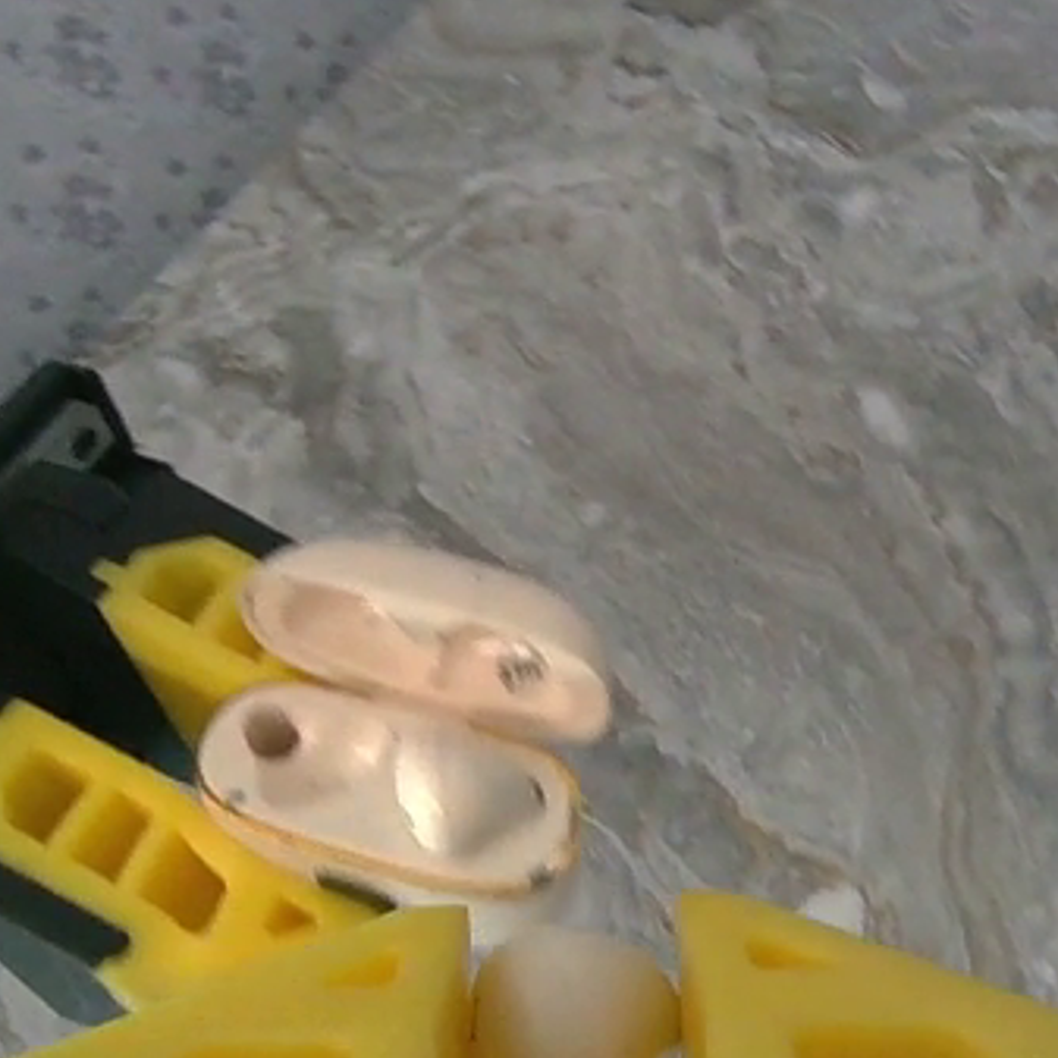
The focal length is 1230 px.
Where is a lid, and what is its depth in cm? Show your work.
Location: (441, 632)
Edges: (249, 578), (608, 681)
Size in the image = √((608 - 249)² + (681 - 578)²) = 373 px
Physical size ≈ 5.0 cm
Distance from the camera = focal length × physical size / size in the image = 1230 × 5.0 / 373 = 16.5 cm
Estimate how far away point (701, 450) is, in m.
0.47
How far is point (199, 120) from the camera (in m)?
0.73
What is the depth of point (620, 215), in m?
0.56
